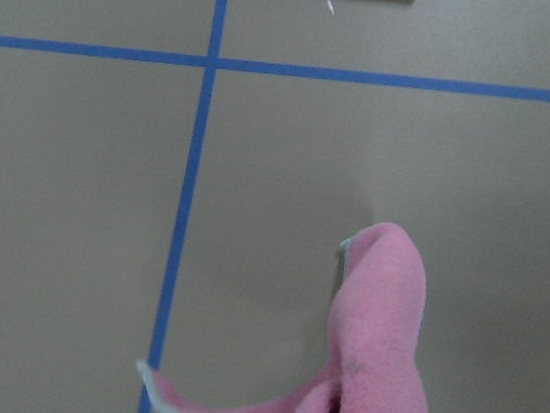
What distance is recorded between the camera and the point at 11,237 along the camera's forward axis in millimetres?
410

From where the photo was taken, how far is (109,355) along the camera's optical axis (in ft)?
1.28

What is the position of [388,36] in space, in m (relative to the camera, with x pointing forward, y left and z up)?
(0.413, -0.095, 0.143)

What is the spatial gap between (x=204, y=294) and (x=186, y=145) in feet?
0.40

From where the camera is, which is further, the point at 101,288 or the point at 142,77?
the point at 142,77

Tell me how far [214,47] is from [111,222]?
17.0 centimetres

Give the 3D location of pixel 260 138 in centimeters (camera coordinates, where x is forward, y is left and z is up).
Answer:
(40.7, 1.2, 5.6)

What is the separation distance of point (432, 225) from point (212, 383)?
8.12 inches

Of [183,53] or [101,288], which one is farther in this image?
[183,53]

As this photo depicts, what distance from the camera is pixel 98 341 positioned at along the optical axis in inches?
15.42

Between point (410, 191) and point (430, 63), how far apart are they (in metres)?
0.11

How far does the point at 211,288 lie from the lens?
0.39m

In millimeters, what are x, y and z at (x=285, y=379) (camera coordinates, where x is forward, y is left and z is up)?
(376, -8, -129)

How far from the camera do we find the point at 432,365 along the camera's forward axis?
37.0cm

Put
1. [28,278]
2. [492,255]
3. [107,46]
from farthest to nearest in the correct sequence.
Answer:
[107,46], [28,278], [492,255]

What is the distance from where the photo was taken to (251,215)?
39.8cm

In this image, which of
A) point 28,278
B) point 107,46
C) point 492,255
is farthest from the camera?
point 107,46

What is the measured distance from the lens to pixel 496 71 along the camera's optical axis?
0.40m

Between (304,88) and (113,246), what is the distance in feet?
0.66

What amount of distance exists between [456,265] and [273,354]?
0.507 feet

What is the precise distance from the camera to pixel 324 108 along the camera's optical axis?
407mm

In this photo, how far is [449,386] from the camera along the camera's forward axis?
0.37 metres
